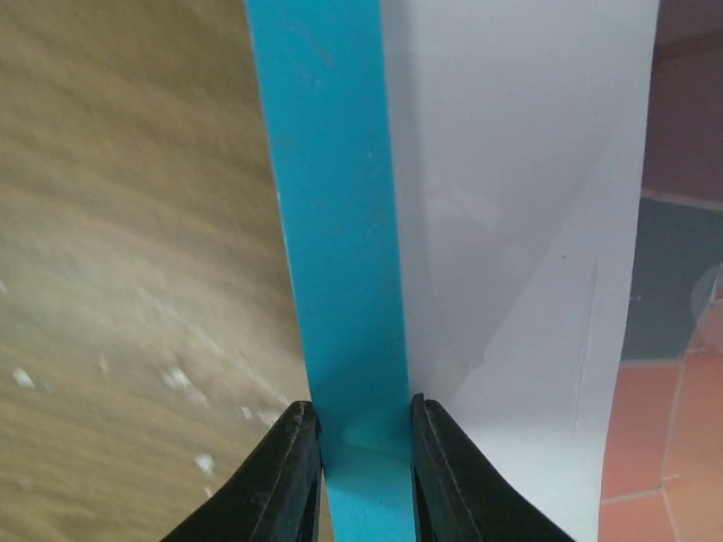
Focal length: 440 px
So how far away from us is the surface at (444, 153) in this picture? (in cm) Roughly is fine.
roughly 9 centimeters
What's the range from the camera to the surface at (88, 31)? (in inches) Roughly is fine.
roughly 3 inches
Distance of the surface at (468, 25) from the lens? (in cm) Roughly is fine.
roughly 8 centimeters
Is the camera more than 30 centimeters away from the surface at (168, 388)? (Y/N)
N
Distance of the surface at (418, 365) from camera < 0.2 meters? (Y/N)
Y
